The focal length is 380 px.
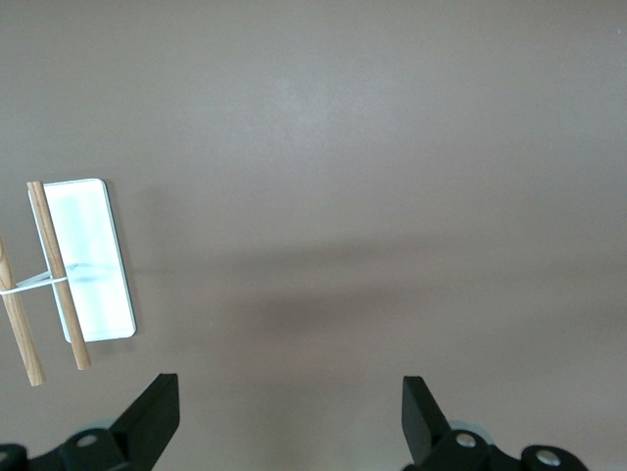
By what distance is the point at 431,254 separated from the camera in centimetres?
56.0

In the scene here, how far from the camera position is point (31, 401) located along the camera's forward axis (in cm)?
60.2

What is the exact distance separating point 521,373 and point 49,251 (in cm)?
69.1

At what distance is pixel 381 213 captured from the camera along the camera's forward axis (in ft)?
1.797

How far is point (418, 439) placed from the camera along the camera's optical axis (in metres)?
0.126

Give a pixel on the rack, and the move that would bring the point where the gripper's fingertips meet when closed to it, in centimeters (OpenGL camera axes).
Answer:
(93, 261), offset (-31.6, 3.1, -38.8)

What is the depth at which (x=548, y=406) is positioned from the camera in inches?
23.99

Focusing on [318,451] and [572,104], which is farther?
[318,451]

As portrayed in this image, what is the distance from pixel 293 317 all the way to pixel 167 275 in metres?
0.199

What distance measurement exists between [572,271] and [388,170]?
0.320 meters

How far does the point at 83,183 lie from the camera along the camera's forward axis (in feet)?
1.744

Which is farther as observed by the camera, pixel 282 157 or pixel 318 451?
pixel 318 451

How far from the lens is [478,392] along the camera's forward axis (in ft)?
1.982

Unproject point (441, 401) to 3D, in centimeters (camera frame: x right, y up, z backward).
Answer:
(20.0, -26.0, -60.6)

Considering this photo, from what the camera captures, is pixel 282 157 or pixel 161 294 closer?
pixel 282 157

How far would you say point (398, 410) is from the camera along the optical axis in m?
0.609

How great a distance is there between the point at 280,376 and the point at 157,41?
512mm

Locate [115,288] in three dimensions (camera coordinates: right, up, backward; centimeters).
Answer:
(-29.9, -7.3, -56.1)
